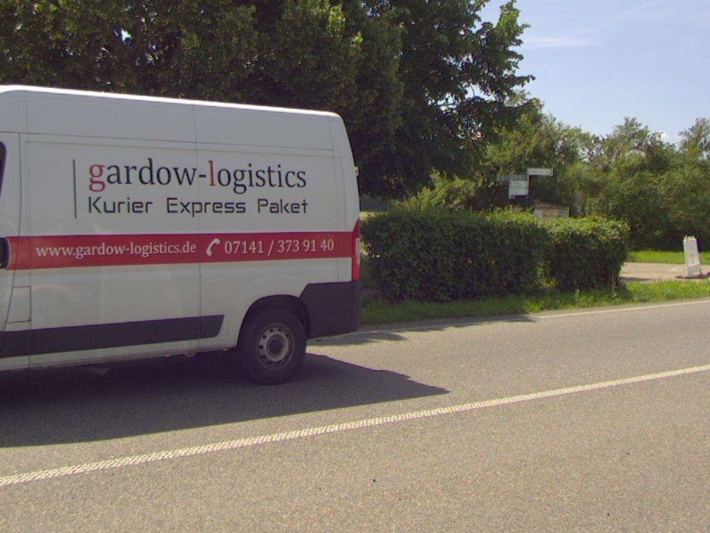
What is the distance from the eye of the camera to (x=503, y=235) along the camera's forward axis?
1423cm

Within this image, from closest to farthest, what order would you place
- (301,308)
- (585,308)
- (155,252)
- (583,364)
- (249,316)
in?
1. (155,252)
2. (249,316)
3. (301,308)
4. (583,364)
5. (585,308)

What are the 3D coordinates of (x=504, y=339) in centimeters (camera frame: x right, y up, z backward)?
(179, -85, -921)

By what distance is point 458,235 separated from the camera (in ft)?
44.8

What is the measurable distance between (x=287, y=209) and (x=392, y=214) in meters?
1.26

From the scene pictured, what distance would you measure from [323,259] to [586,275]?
10970 mm

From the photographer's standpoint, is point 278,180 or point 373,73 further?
point 373,73

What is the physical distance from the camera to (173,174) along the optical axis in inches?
229

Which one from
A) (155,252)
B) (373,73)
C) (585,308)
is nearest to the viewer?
(155,252)

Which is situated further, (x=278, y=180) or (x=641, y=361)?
(x=641, y=361)

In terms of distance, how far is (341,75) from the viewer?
12911 millimetres

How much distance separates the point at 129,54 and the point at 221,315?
734 centimetres

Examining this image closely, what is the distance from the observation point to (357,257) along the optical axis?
708 centimetres

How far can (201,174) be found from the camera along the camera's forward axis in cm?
599

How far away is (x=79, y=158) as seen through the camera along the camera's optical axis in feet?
21.1

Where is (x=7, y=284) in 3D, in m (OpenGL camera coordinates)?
(-2.56, -0.14, -5.00)

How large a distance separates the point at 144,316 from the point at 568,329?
651 centimetres

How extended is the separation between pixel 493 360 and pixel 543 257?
8474 mm

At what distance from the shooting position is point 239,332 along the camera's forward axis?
633 centimetres

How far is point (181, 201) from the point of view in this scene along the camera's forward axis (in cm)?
586

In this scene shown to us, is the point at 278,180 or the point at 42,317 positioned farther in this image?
the point at 278,180

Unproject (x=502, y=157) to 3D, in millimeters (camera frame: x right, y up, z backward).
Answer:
(6426, 4691, -32833)

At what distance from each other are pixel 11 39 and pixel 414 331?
25.1 feet
